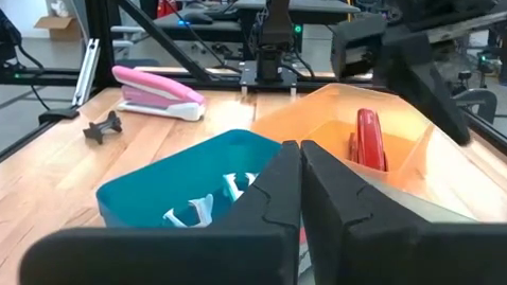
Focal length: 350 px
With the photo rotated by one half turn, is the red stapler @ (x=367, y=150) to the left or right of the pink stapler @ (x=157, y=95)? left
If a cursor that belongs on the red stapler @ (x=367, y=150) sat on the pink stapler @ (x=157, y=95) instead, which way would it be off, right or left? left
